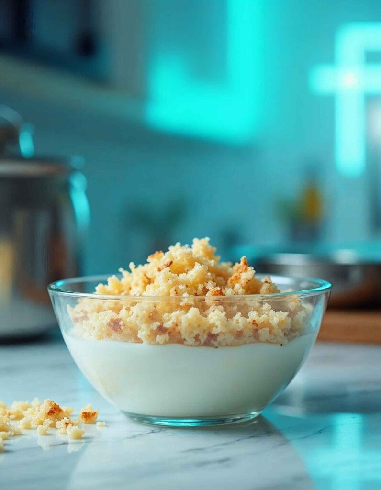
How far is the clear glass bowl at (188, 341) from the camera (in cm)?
57.0
